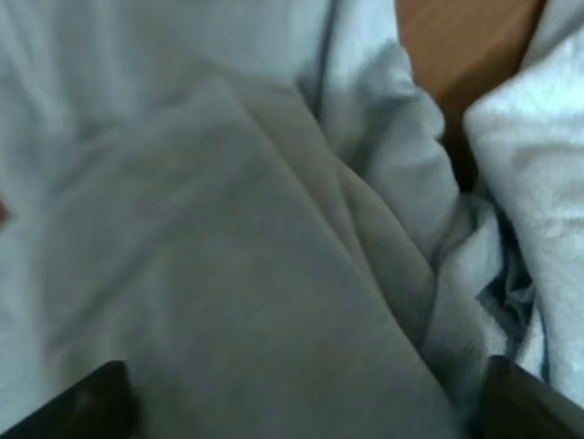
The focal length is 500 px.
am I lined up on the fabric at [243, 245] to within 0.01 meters No.
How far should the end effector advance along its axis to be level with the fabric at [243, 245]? 1.7 centimeters.
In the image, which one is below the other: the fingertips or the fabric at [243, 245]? The fingertips.
